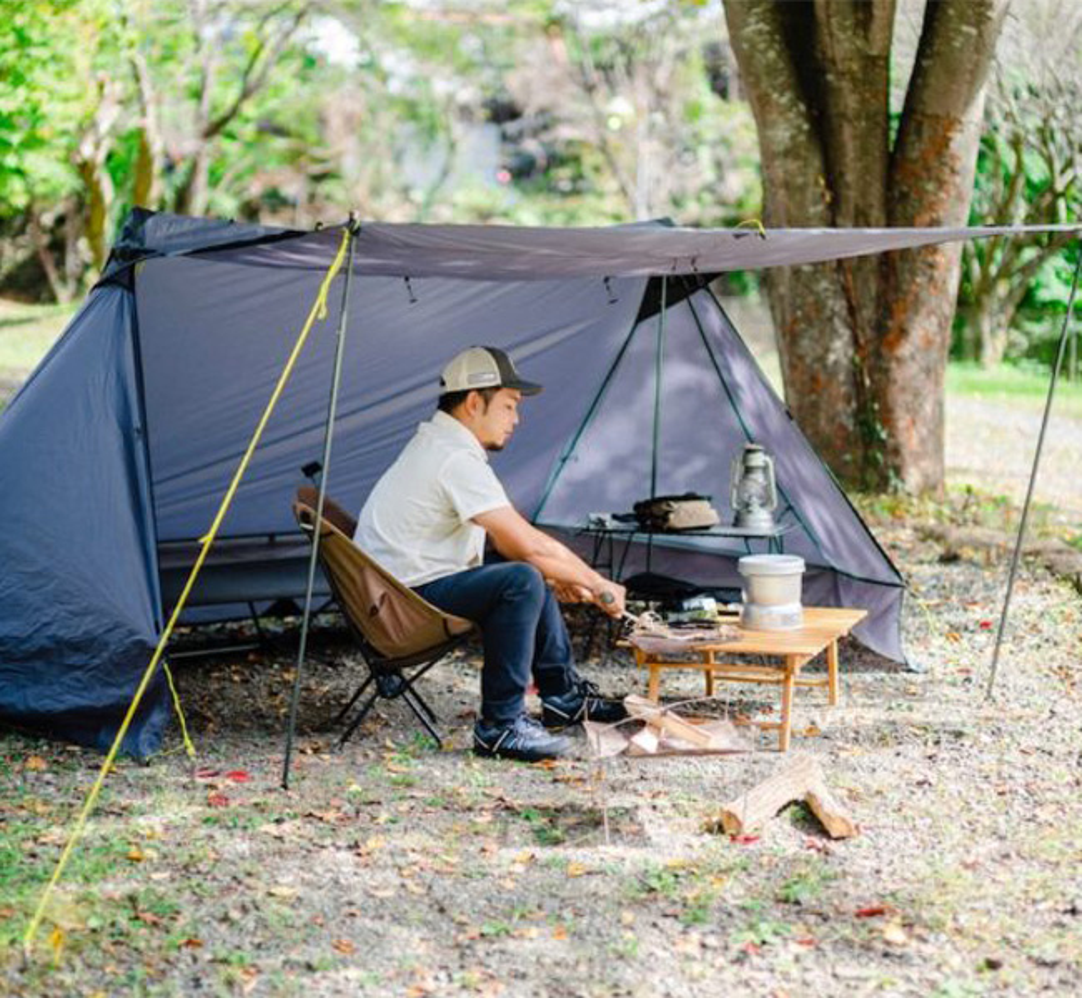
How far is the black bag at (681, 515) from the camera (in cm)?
591.4
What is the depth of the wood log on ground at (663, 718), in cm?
428.5
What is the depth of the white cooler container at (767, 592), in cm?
496.9
